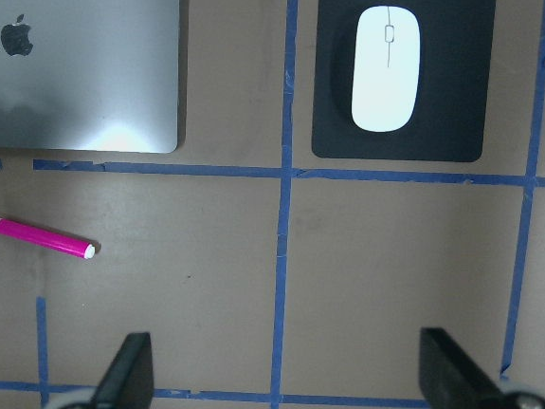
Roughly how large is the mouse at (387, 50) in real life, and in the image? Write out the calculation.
Actual size ≈ 11.4 cm
Edge pixels: (381, 132), (391, 5)
Size in the image = √((391 - 381)² + (132 - 5)²) = 127 px
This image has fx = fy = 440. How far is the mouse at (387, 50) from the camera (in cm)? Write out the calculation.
Depth = focal length · actual size / size in the image = 440 · 11.4 / 127 = 39.5 cm
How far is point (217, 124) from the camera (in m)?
0.426
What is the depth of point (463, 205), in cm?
43.2
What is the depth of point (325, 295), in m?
0.447
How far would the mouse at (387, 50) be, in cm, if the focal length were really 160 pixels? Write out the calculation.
Depth = focal length · actual size / size in the image = 160 · 11.4 / 127 = 14.4 cm
